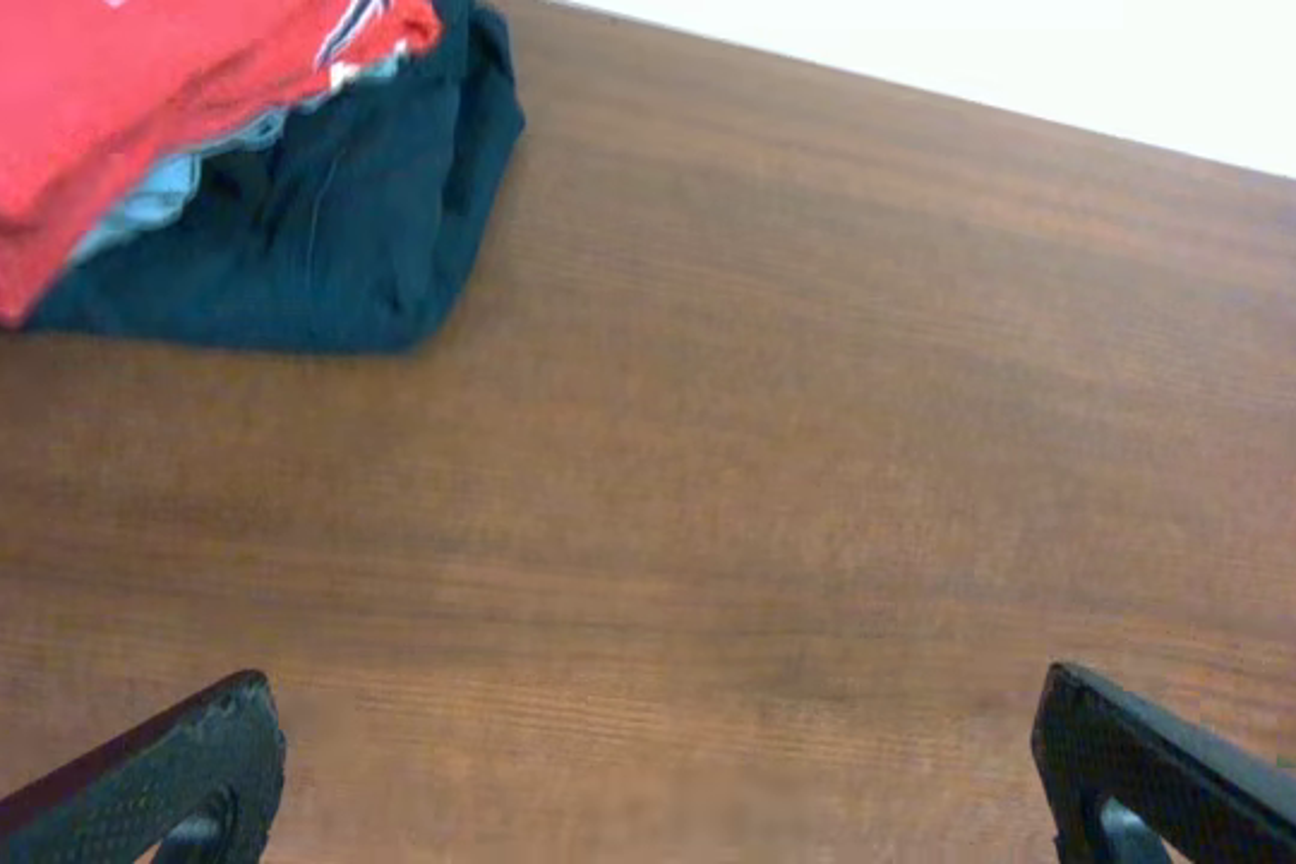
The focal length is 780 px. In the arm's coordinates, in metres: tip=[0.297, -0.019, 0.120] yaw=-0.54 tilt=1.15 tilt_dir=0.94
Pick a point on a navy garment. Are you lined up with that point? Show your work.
Navy garment: at (313, 260)
Going straight down, the gripper lands: below the picture
Gap right in the picture ≈ -0.103 m
Gap up in the picture ≈ 0.175 m
Picture right, in the arm's axes = (cos(yaw), sin(yaw)) = (cos(-0.54), sin(-0.54)) = (0.858, -0.514)
Picture up, in the arm's axes = (-sin(yaw), cos(yaw)) = (0.514, 0.858)
Move = gap right × picture right + gap up × picture up = -0.103 × (0.858, -0.514) + 0.175 × (0.514, 0.858) = (0.002, 0.203) m
New position = tip + move = (0.297, -0.019) + (0.002, 0.203) = (0.299, 0.184) m
Length of the move = √(0.002² + 0.203²) = 0.203 m
Lined up (within 0.02 m)? 0.203 ≥ 0.02, so no
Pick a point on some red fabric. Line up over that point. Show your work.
Red fabric: at (56, 92)
Going straight down, the gripper lands: below the picture
Gap right in the picture ≈ -0.145 m
Gap up in the picture ≈ 0.146 m
Picture right, in the arm's axes = (cos(yaw), sin(yaw)) = (cos(-0.54), sin(-0.54)) = (0.858, -0.514)
Picture up, in the arm's axes = (-sin(yaw), cos(yaw)) = (0.514, 0.858)
Move = gap right × picture right + gap up × picture up = -0.145 × (0.858, -0.514) + 0.146 × (0.514, 0.858) = (-0.049, 0.200) m
New position = tip + move = (0.297, -0.019) + (-0.049, 0.200) = (0.248, 0.181) m
Length of the move = √((-0.049)² + 0.200²) = 0.206 m
Lined up to begin with (within 0.02 m)? 0.206 ≥ 0.02, so no
